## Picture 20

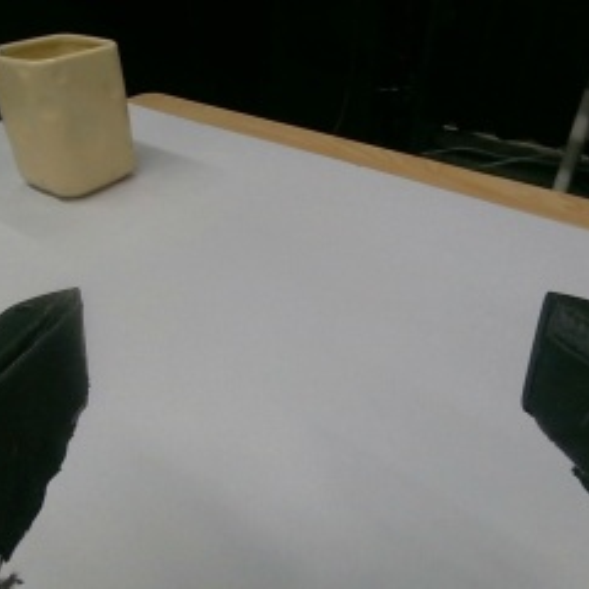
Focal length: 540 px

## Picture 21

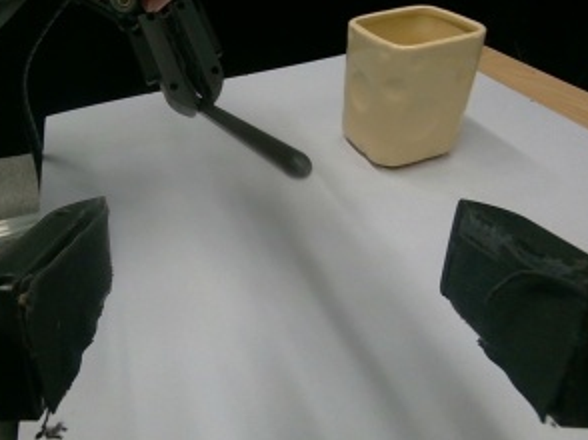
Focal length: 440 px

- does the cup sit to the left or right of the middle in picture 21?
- Right.
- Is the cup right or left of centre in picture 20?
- Left.
